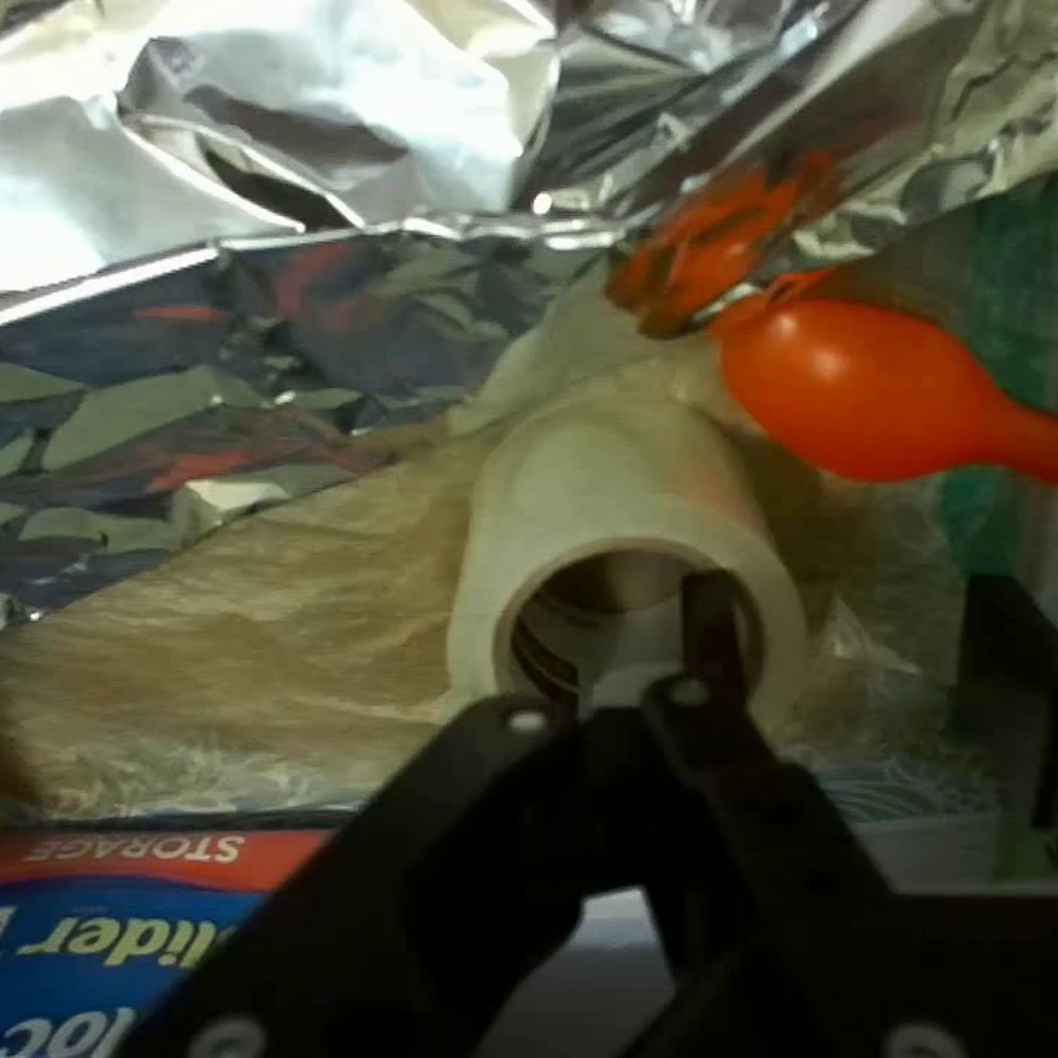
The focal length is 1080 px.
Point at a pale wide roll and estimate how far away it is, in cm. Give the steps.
Position in the image: (612, 497)
Endpoints: (470, 538), (783, 567)
Size in the image = sqrt((783 - 470)**2 + (567 - 538)**2) = 314 px
True size ~ 5.2 cm
Distance = focal length * true size / size in the image = 1080 * 5.2 / 314 = 17.9 cm
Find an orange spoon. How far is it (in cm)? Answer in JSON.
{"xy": [858, 384], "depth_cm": 19.6}
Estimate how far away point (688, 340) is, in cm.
19.4
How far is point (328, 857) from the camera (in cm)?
9.7
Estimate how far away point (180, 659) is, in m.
0.22
